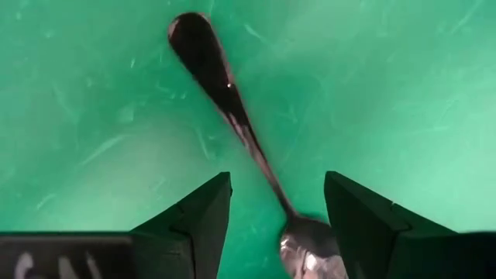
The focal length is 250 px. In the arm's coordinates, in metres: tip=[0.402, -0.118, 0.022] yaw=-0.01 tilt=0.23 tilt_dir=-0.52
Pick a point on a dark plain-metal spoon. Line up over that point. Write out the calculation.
Dark plain-metal spoon: at (232, 116)
Going straight down, the gripper lands at: (260, 154)
Error right in the picture ≈ -0.014 m
Error up in the picture ≈ 0.022 m
Picture right, in the arm's axes = (cos(yaw), sin(yaw)) = (cos(-0.01), sin(-0.01)) = (1.000, -0.010)
Picture up, in the arm's axes = (-sin(yaw), cos(yaw)) = (0.010, 1.000)
Move = error right × picture right + error up × picture up = -0.014 × (1.000, -0.010) + 0.022 × (0.010, 1.000) = (-0.014, 0.022) m
New position = tip + move = (0.402, -0.118) + (-0.014, 0.022) = (0.388, -0.096) m
Distance to move = √((-0.014)² + 0.022²) = 0.026 m
Lined up before the move (within 0.02 m)? 0.026 ≥ 0.02, so no
